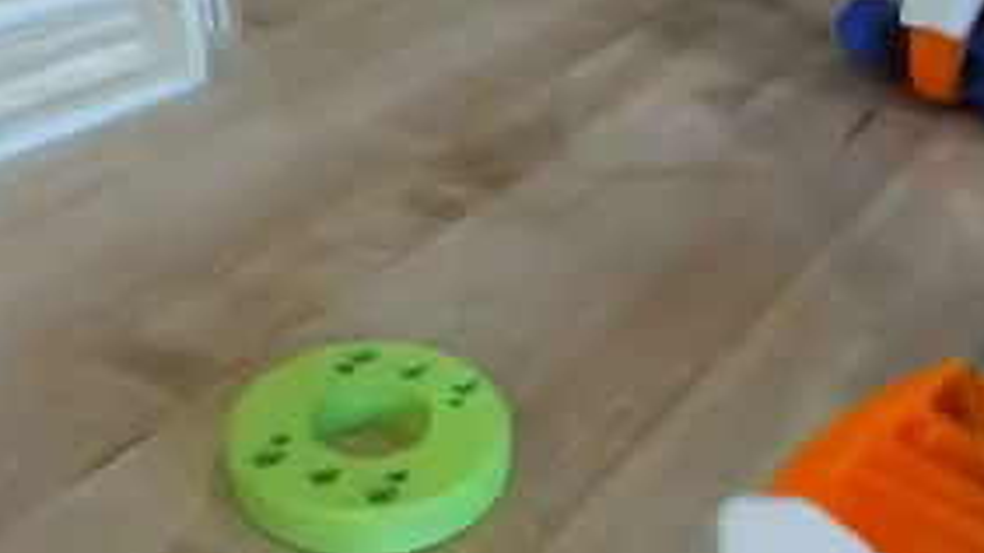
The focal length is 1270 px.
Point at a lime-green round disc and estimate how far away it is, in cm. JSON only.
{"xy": [369, 428], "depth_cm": 42.0}
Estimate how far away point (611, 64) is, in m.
0.694
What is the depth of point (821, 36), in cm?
75.5
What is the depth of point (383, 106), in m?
0.626
